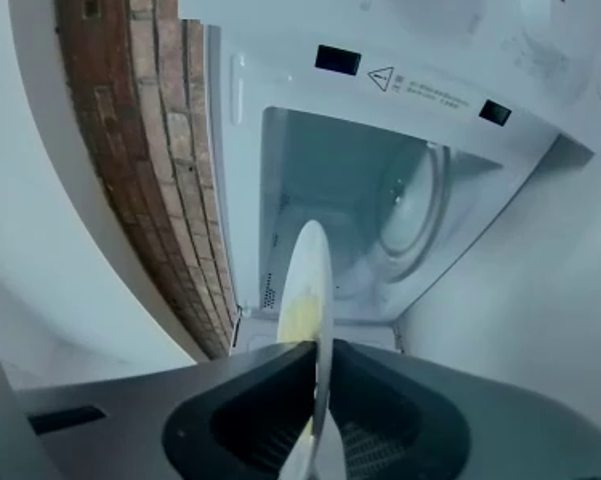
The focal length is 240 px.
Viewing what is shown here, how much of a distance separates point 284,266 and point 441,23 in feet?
1.167

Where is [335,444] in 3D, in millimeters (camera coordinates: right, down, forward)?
(37, 252, 248)

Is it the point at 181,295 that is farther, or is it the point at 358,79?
the point at 181,295

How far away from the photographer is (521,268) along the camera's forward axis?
0.504 feet

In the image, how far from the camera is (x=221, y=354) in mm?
1716

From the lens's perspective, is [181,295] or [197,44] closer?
[197,44]

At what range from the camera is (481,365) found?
182 millimetres

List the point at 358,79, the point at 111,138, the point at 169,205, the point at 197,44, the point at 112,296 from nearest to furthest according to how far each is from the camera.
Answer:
the point at 358,79, the point at 197,44, the point at 111,138, the point at 169,205, the point at 112,296

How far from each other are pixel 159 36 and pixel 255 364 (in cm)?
49.5

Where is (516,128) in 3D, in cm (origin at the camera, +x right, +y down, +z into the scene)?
(14.1, -7.2, 11.3)

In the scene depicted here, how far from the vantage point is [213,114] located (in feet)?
0.429

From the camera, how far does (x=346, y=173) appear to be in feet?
1.426

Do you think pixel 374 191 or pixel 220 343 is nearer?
pixel 374 191

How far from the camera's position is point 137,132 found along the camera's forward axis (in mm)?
443

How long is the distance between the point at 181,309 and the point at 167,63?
106.3 cm

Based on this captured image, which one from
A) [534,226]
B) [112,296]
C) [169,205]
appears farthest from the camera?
[112,296]

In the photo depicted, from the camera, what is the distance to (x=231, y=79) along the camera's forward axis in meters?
0.114

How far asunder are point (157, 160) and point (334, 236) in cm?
42.8

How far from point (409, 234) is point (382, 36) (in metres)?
0.225

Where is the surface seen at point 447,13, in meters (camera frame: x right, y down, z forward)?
(0.065, -0.103, 0.071)

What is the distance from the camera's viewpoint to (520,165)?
131mm

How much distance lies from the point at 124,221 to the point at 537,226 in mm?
895

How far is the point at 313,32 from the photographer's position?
9.3cm
